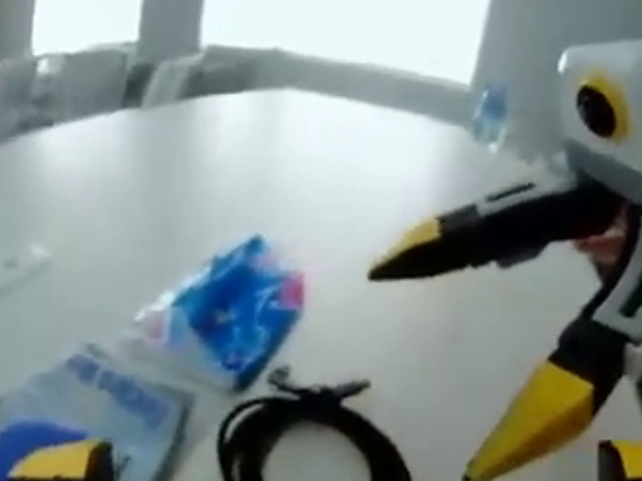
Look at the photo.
Q: is the point at 456,138 further away than 200 centimeters from cam
True or false?
A: False.
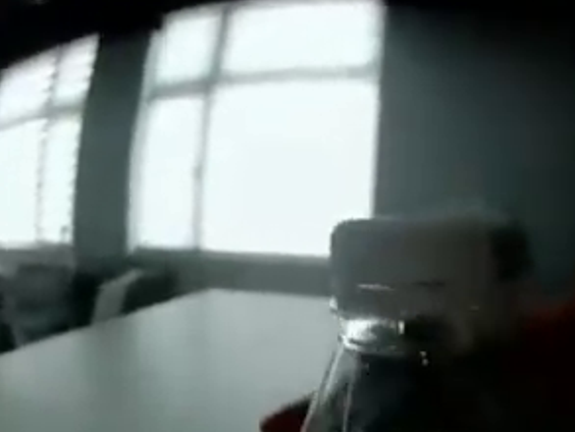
Q: is the point at 313,374 further away than 50 centimeters from cam
True or false?
A: True.
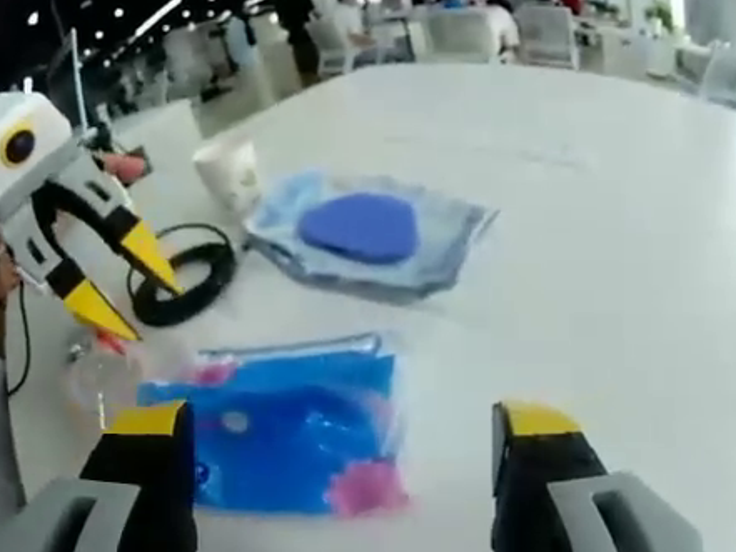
Q: is the point at 119,431 further away than 4 centimeters from cam
True or false?
A: True.
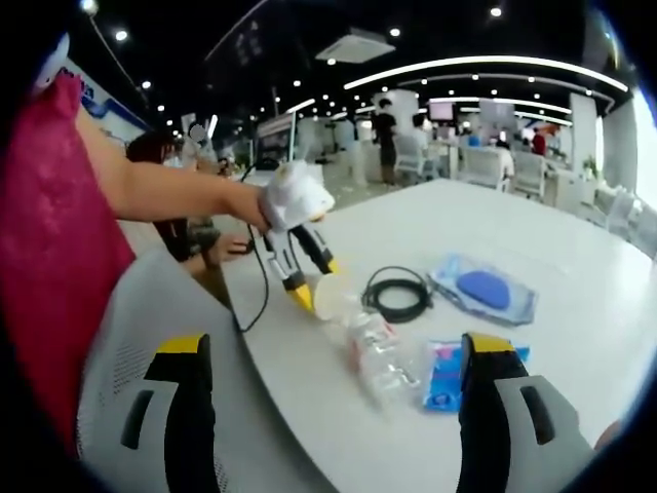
Q: is the point at 330,302 further away than 20 centimeters from cam
True or false?
A: True.
